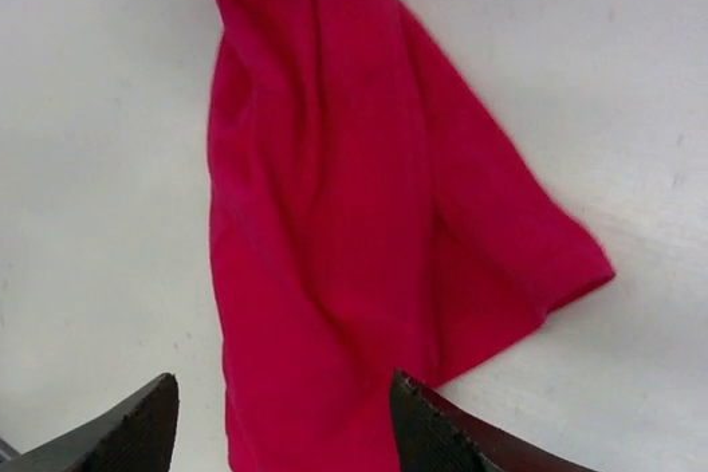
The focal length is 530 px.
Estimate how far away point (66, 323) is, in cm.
44.6
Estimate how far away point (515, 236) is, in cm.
24.2
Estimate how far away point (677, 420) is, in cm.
23.4
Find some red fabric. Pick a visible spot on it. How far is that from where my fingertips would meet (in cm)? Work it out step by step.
Where the fingertips would meet: pixel (284, 373), depth ≈ 14.9 cm
Red fabric: pixel (388, 238), depth ≈ 27.2 cm
Ahead = object depth − fingertip depth = 27.2 − 14.9 = 12.3 cm
Right of the fingertips ≈ 5.2 cm
Down from the fingertips ≈ -5.5 cm
Total distance = √(ahead² + right² + down²) = √(12.3² + 5.2² + (-5.5)²) = 14.4 cm
